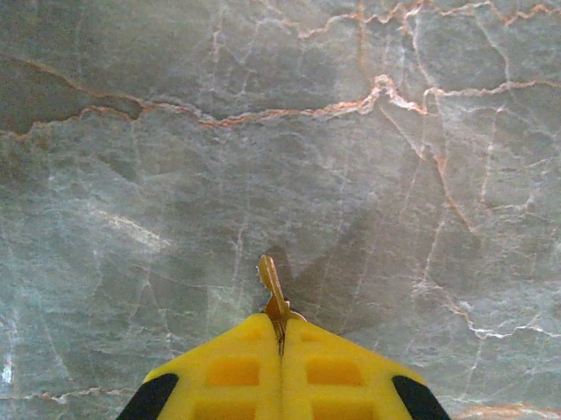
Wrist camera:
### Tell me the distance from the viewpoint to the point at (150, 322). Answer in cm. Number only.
9.3

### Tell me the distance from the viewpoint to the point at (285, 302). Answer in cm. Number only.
9.3

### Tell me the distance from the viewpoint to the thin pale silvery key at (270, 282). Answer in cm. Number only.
9.1

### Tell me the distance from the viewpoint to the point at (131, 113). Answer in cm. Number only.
7.7

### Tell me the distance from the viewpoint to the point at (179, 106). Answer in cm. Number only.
7.7

